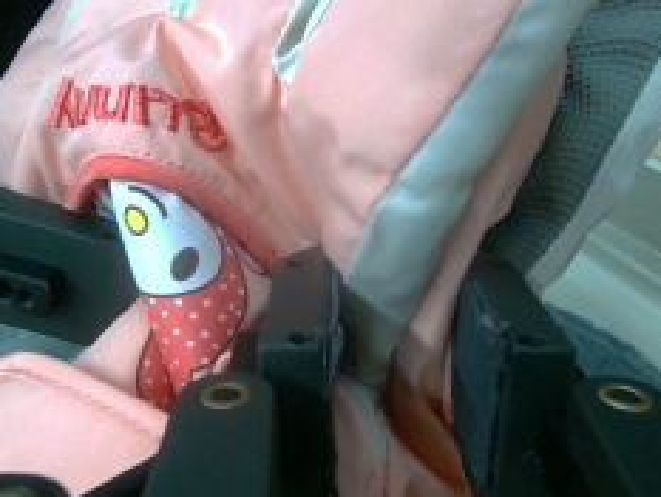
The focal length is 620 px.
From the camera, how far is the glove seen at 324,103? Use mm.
84 mm
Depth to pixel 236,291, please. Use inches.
3.6 in
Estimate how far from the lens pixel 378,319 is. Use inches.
3.7 in
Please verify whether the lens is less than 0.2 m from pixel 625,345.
no
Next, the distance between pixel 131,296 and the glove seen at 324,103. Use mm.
55 mm
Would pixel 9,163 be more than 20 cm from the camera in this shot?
no
